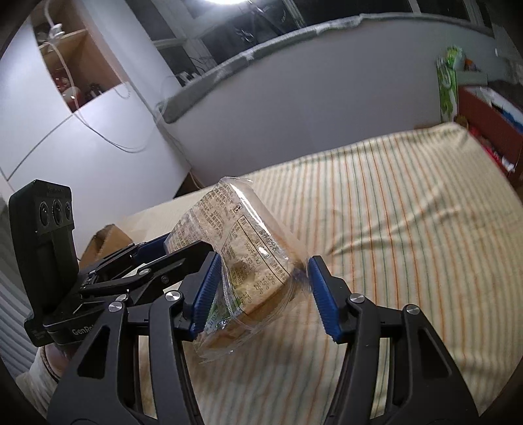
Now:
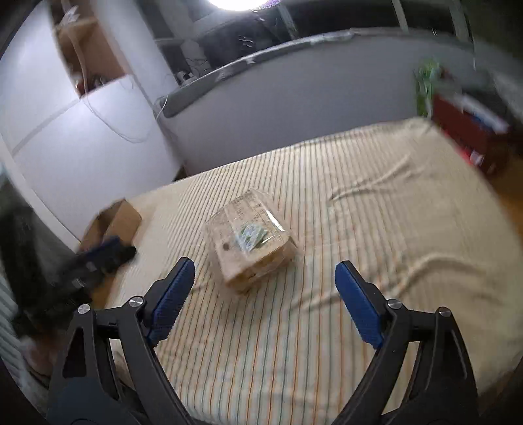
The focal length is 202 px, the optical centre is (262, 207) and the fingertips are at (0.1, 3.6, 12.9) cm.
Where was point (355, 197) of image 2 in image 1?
[364, 253]
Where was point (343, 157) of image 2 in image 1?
[353, 183]
